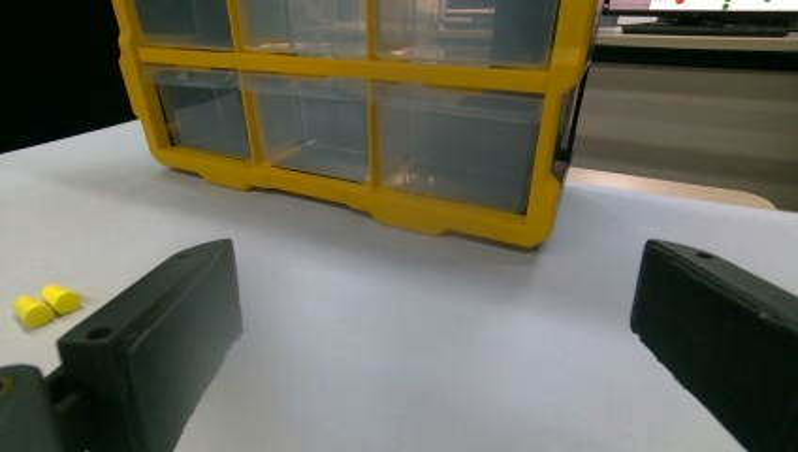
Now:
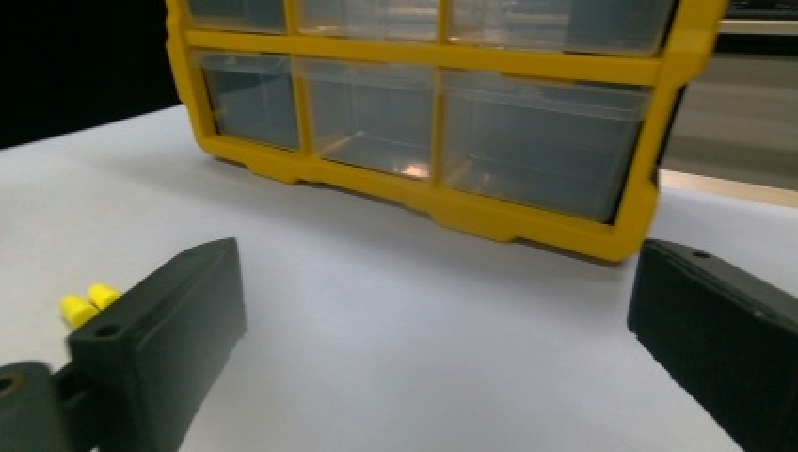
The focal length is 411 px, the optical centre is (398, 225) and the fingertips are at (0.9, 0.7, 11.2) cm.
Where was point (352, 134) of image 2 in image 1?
[303, 143]
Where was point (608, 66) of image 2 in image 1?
[508, 77]
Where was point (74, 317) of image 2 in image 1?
[26, 315]
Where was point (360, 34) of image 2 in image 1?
[300, 51]
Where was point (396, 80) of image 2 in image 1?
[334, 92]
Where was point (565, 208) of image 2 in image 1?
[487, 202]
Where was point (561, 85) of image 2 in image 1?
[473, 94]
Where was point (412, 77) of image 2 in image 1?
[347, 89]
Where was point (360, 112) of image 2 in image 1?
[309, 122]
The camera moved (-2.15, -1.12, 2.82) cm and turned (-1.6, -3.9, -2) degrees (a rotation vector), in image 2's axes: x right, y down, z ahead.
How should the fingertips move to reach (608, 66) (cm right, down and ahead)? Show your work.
Same point in image 1: (508, 77)
Lens distortion: small
Corrected for the turn = (508, 77) rotated by (1.6, 3.9, 2) degrees = (545, 65)
Disparity in x = 545 − 608 = -63 px
Pixels from centre = 545 − 398 = 147 px
Depth = (focal length × move right − pixels from centre × move ahead) / disparity = (411 × (-2.15) − 147 × 2.82) / (-63) = (-883.65 − 414.54) / (-63) = -1298.19 / (-63) = 20.6 cm
Right of the camera ≈ 10.7 cm
Down from the camera ≈ -8.0 cm
From the fingertips = (right, down, depth) − fingertips = (10.7, -8.0, 20.6) − (0.9, 0.7, 11.2) = (9.8, -8.7, 9.4) cm
Between the fingers? no
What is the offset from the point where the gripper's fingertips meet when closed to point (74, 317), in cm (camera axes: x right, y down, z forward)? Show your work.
Same point in image 1: (26, 315)
Lens distortion: small
Corrected for the turn = (26, 315) rotated by (1.6, 3.9, 2) degrees = (73, 287)
Disparity in y = 287 − 317 = -30 px
Pixels from centre = 287 − 225 = 62 px
Depth = (focal length × move down − pixels from centre × move ahead) / disparity = (411 × (-1.12) − 62 × 2.82) / (-30) = (-460.32 − 174.84) / (-30) = -635.16 / (-30) = 21.2 cm
Right of the camera ≈ -16.9 cm
Down from the camera ≈ 4.8 cm
From the fingertips = (right, down, depth) − fingertips = (-16.9, 4.8, 21.2) − (0.9, 0.7, 11.2) = (-17.8, 4.1, 10.0) cm
Between the fingers? no
